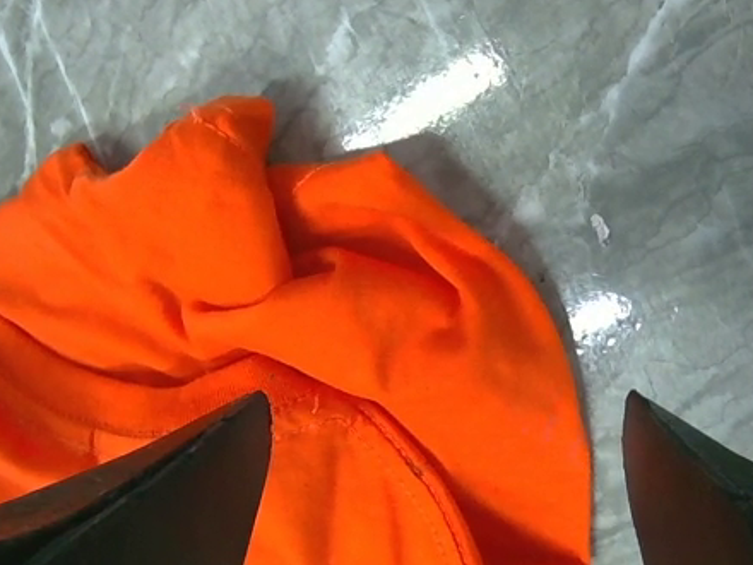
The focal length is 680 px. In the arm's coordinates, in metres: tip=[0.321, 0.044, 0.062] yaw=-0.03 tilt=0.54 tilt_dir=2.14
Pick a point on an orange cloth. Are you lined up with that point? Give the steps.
Orange cloth: pixel (108, 307)
Where the gripper would land: (494, 342)
Gap right in the picture: about -0.130 m
Gap up in the picture: about -0.006 m, after correcting for the viewing angle (in raw pixels, the point is above the landing spot)
Picture right, in the arm's axes = (cos(yaw), sin(yaw)) = (cos(-0.03), sin(-0.03)) = (1.000, -0.030)
Picture up, in the arm's axes = (-sin(yaw), cos(yaw)) = (0.030, 1.000)
Move = gap right * picture right + gap up * picture up = -0.130 * (1.000, -0.030) + (-0.006) * (0.030, 1.000) = (-0.130, -0.002) m
Target = tip + move = (0.321, 0.044) + (-0.130, -0.002) = (0.191, 0.042) m
Length of the move = sqrt((-0.130)^2 + (-0.002)^2) = 0.130 m
Lined up (within 0.02 m)? 0.130 >= 0.02, so no
